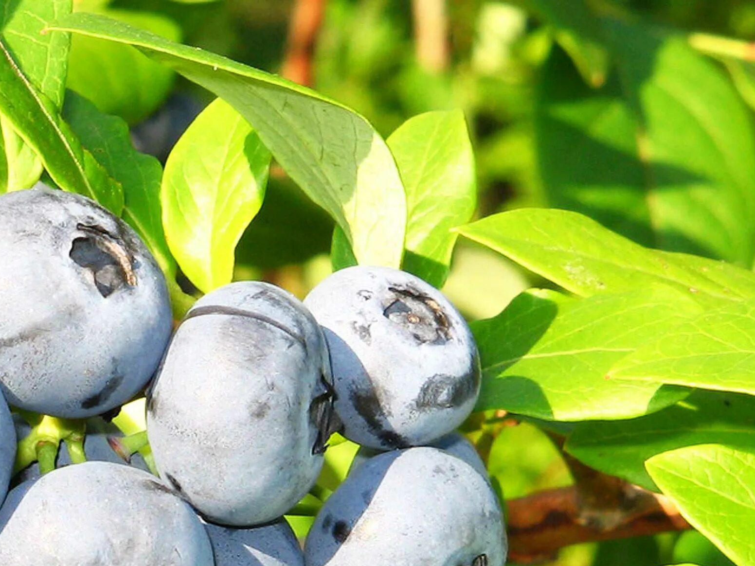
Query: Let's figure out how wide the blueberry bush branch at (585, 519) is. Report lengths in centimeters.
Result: 0.5
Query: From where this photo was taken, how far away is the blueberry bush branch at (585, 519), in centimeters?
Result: 18.0
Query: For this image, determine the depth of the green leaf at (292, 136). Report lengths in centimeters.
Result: 14.9
